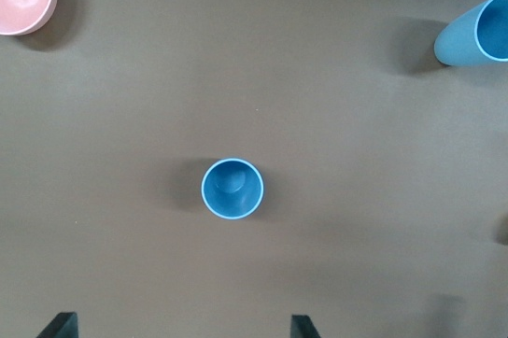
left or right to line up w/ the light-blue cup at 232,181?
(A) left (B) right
B
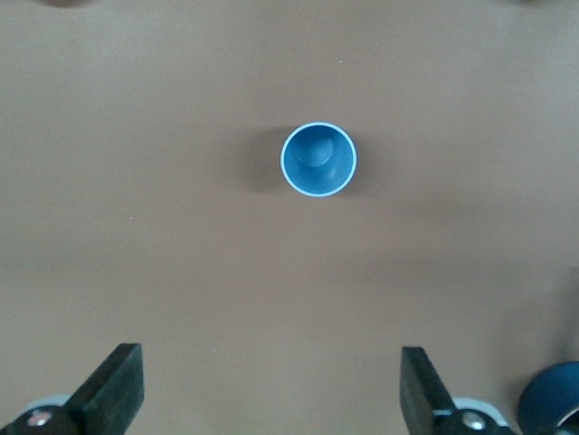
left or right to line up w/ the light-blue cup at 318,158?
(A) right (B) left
A
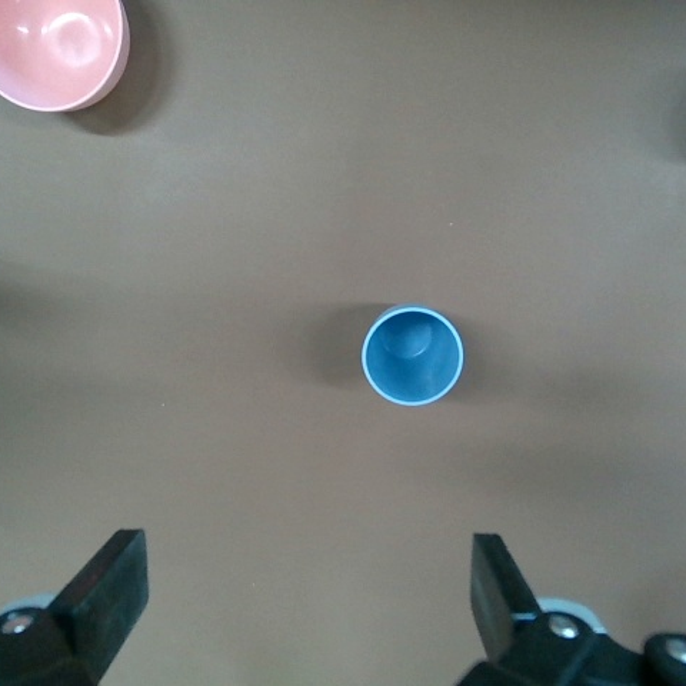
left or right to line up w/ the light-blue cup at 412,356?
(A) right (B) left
A
